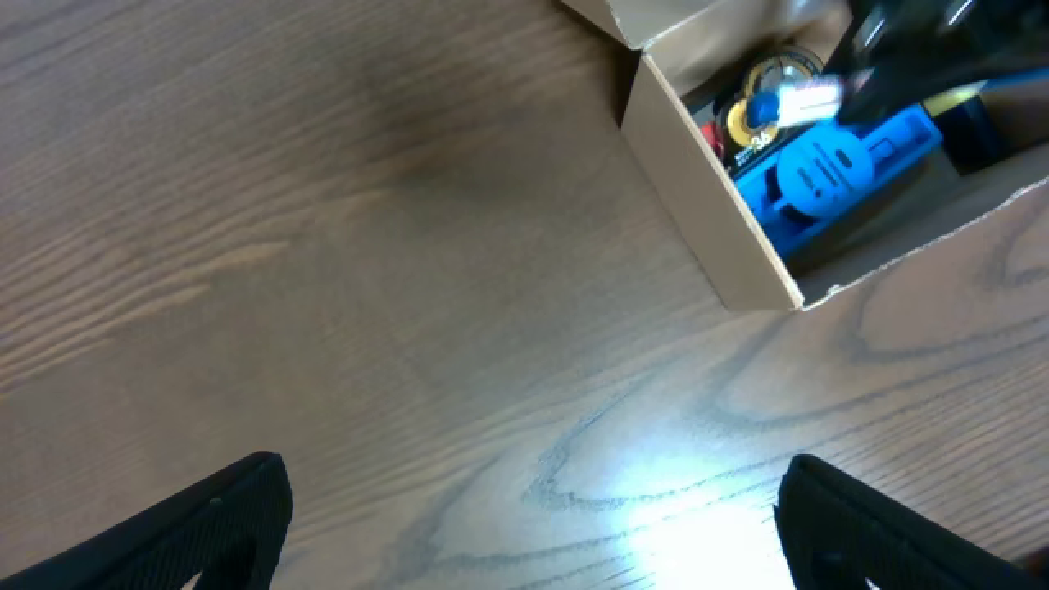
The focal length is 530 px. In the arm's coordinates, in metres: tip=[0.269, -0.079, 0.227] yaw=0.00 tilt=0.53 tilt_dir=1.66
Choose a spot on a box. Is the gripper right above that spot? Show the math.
Box: pixel (690, 35)
Where the gripper would land: (545, 379)
Error right in the picture ≈ 0.068 m
Error up in the picture ≈ 0.168 m
Picture right, in the arm's axes = (cos(yaw), sin(yaw)) = (cos(0.00), sin(0.00)) = (1.000, 0.000)
Picture up, in the arm's axes = (-sin(yaw), cos(yaw)) = (0.000, 1.000)
Move = error right · picture right + error up · picture up = 0.068 · (1.000, 0.000) + 0.168 · (0.000, 1.000) = (0.068, 0.168) m
Target = tip + move = (0.269, -0.079) + (0.068, 0.168) = (0.337, 0.089) m
Distance to move = √(0.068² + 0.168²) = 0.181 m
Lined up (within 0.02 m)? 0.181 ≥ 0.02, so no
